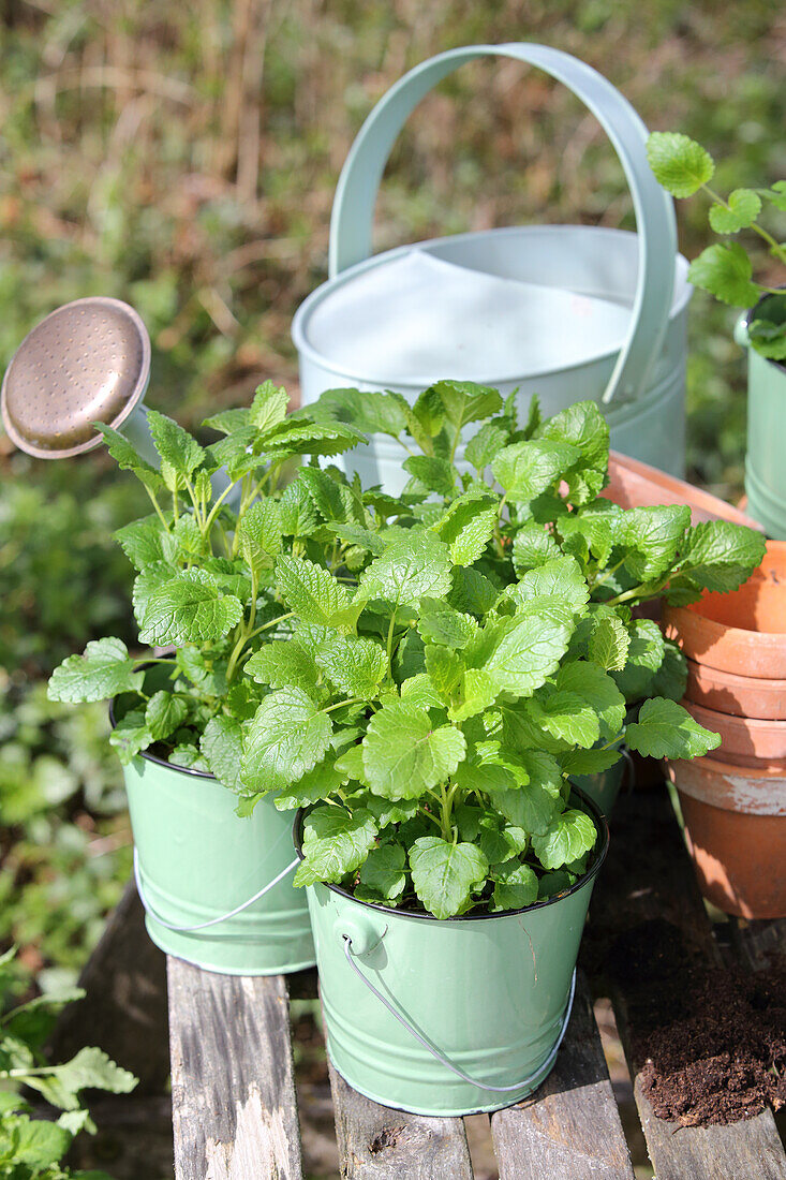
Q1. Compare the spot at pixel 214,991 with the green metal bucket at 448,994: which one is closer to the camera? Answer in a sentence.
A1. Between the spot at pixel 214,991 and the green metal bucket at 448,994, the one closer to the camera is the green metal bucket at 448,994.

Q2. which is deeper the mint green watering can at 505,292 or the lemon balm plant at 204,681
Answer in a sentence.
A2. When the mint green watering can at 505,292 and the lemon balm plant at 204,681 are compared by camera distance, the farther is the mint green watering can.

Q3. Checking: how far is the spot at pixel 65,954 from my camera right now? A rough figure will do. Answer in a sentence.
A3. The distance between the lens and the spot at pixel 65,954 is 123cm.

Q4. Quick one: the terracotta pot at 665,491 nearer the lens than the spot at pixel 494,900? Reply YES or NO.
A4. NO

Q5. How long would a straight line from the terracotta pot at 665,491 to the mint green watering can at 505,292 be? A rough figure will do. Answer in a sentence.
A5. Measured in 3D, the distance from the terracotta pot at 665,491 to the mint green watering can at 505,292 is 18cm.

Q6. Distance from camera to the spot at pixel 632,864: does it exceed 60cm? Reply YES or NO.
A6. YES

